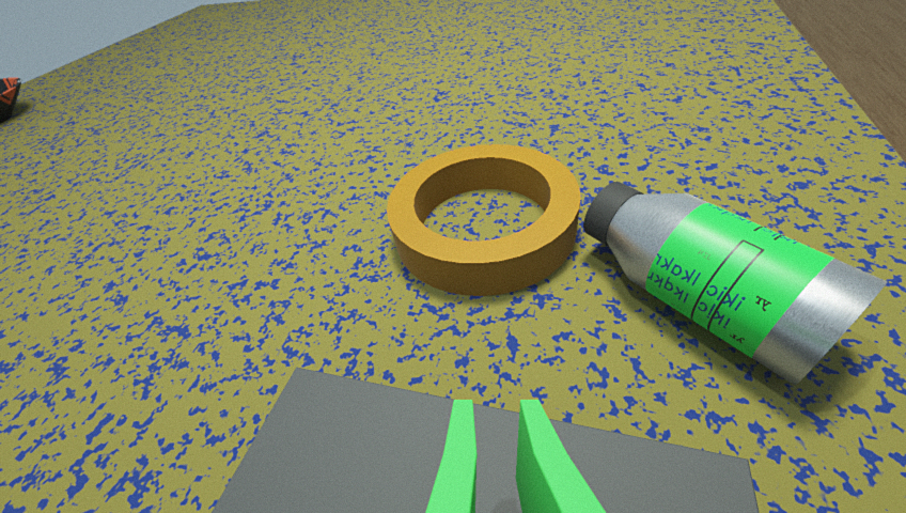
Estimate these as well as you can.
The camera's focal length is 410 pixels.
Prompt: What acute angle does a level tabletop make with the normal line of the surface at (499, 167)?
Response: 0°

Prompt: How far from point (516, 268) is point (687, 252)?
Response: 2.8 in

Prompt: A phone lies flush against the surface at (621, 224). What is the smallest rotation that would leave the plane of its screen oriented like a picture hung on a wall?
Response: 31°

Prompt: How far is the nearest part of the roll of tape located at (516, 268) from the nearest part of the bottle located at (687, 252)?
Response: 0.2 in

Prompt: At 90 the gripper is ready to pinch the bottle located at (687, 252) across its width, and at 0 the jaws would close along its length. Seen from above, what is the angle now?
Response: 54°

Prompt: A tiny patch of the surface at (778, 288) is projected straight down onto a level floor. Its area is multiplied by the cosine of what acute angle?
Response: 36°

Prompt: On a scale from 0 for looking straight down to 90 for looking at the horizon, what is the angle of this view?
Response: 46°

